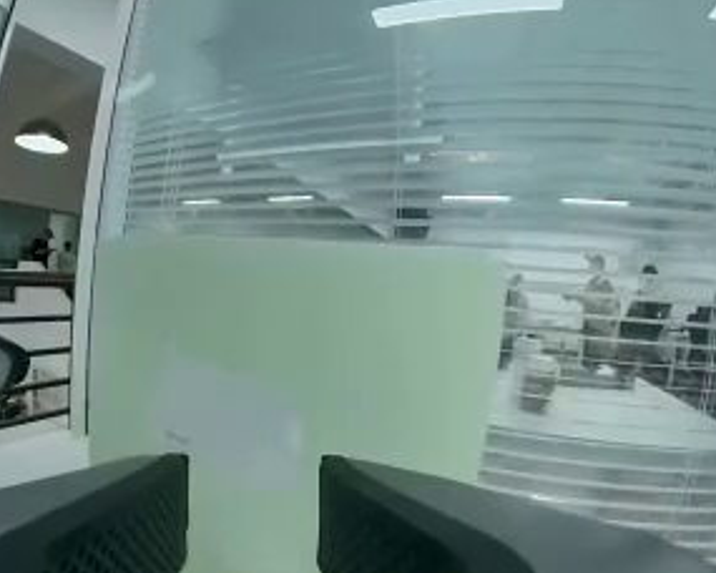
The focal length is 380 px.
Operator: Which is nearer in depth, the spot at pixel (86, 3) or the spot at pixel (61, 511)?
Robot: I'd say the spot at pixel (61, 511).
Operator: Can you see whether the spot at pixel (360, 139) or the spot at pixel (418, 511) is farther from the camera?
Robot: Farther: the spot at pixel (360, 139)
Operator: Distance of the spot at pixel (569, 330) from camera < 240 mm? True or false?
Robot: false
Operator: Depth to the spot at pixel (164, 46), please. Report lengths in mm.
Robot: I'd say 567 mm.
